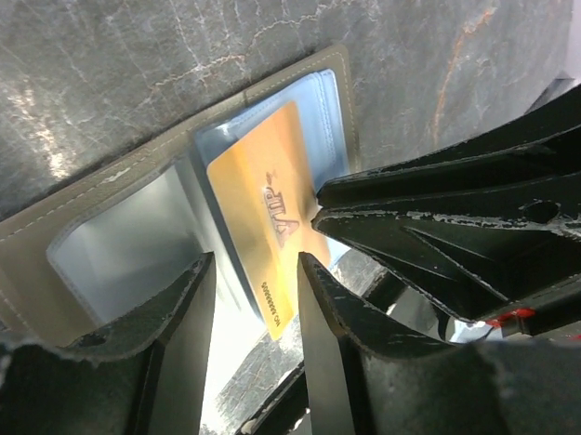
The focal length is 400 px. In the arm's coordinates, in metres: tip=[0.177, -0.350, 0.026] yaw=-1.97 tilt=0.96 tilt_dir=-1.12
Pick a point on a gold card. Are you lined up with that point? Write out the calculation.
Gold card: at (258, 174)
Spot straight below the gripper: (245, 259)
Error right in the picture ≈ 0.006 m
Error up in the picture ≈ 0.032 m
Picture right, in the arm's axes = (cos(yaw), sin(yaw)) = (cos(-1.97), sin(-1.97)) = (-0.389, -0.921)
Picture up, in the arm's axes = (-sin(yaw), cos(yaw)) = (0.921, -0.389)
Move = error right * picture right + error up * picture up = 0.006 * (-0.389, -0.921) + 0.032 * (0.921, -0.389) = (0.027, -0.018) m
Goal = tip + move = (0.177, -0.350) + (0.027, -0.018) = (0.204, -0.368) m
Length of the move = sqrt(0.027^2 + (-0.018)^2) = 0.032 m
Lined up (within 0.02 m)? 0.032 >= 0.02, so no
